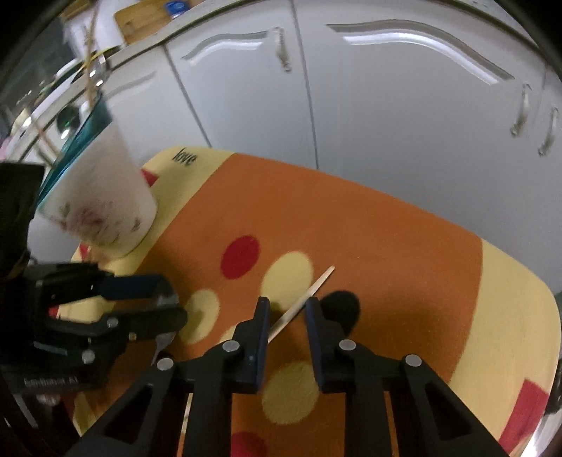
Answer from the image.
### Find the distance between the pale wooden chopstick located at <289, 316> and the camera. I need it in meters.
0.128

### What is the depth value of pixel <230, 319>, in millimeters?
134

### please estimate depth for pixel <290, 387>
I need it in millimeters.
106

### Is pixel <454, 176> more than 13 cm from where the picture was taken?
Yep

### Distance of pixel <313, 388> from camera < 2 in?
Nope

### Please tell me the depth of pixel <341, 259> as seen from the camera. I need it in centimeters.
14.1

